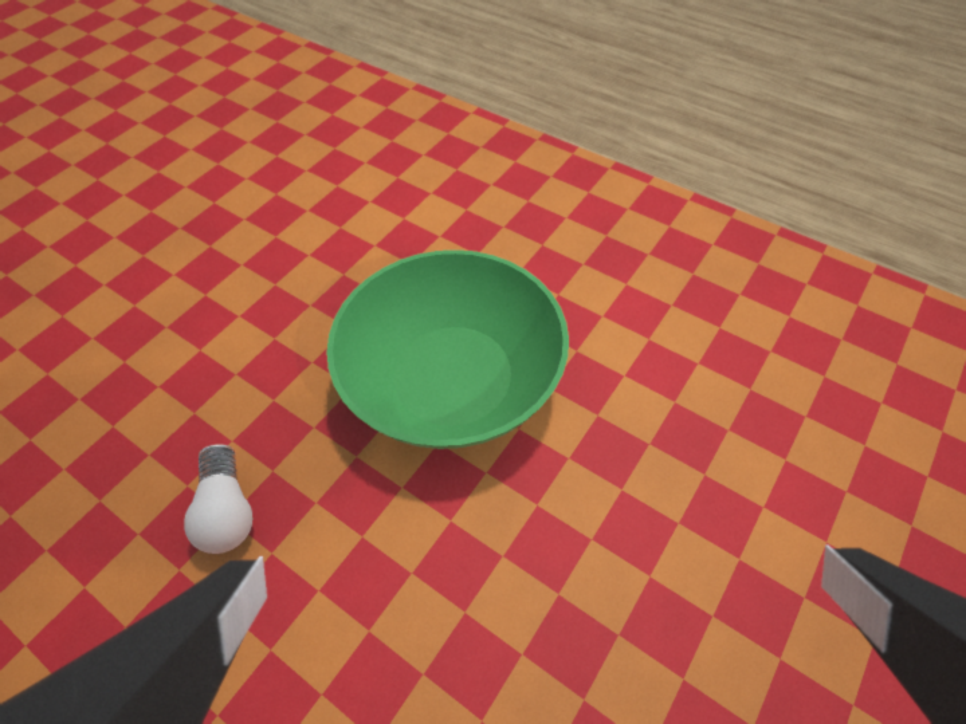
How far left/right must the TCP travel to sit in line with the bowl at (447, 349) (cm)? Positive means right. -3.2
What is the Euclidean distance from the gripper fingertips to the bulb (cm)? 19.9
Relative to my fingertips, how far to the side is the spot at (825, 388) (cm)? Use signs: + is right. 17.0
